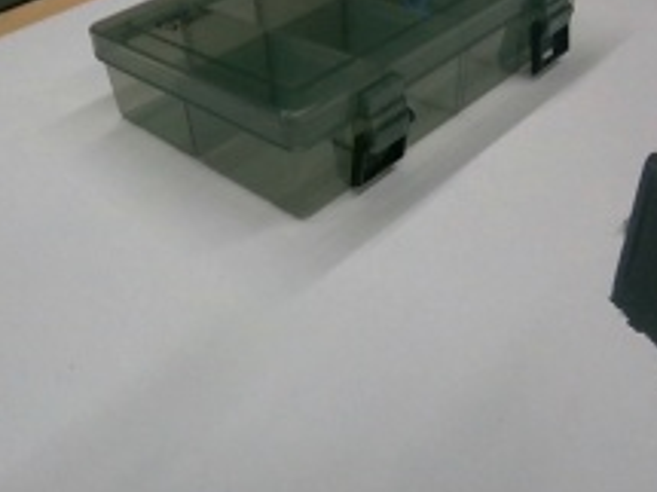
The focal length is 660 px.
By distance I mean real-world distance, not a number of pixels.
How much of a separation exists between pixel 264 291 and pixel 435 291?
2.14 inches

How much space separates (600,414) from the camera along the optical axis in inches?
7.15

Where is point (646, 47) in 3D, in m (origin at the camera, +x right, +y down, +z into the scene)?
(0.153, -0.097, 0.335)

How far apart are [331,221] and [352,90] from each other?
4.8 centimetres

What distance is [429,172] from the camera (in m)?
0.264

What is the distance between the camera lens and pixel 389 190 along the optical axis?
0.839 feet

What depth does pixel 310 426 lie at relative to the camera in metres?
0.180

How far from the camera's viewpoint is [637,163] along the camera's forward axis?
0.263m

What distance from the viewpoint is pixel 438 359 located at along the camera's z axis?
196mm

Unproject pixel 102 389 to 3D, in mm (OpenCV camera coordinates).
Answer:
(-66, 42, 189)

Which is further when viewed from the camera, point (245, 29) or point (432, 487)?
point (245, 29)

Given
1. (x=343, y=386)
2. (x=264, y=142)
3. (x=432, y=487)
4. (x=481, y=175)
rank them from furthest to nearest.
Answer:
1. (x=481, y=175)
2. (x=264, y=142)
3. (x=343, y=386)
4. (x=432, y=487)

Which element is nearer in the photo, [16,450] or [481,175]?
[16,450]

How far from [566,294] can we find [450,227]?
0.045 metres

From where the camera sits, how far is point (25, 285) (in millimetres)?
223

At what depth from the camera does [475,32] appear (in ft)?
0.871

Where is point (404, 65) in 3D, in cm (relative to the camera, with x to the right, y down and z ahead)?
(2.7, -6.6, 24.2)

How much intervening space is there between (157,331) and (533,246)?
0.417ft

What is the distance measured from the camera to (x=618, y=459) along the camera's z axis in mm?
172

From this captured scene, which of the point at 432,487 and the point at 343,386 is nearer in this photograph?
the point at 432,487

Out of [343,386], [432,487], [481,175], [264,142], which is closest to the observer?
[432,487]

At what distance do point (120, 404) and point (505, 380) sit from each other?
10.7cm

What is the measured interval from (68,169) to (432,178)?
154 millimetres
